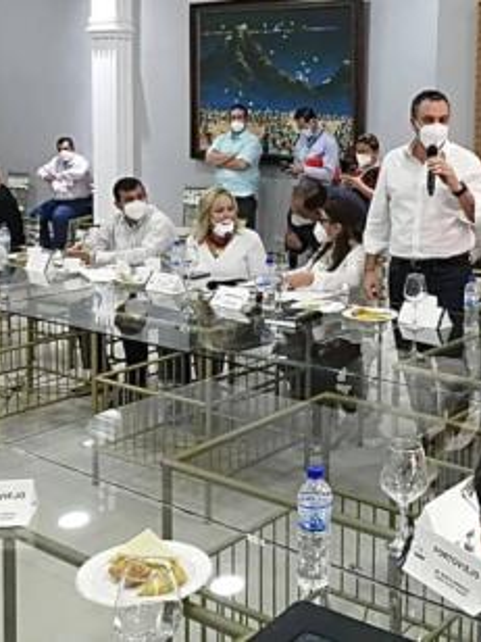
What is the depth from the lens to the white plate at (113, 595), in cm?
166.0
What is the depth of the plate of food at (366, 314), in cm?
379.4
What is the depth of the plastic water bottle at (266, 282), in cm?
410.5
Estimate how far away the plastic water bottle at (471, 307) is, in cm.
380.9
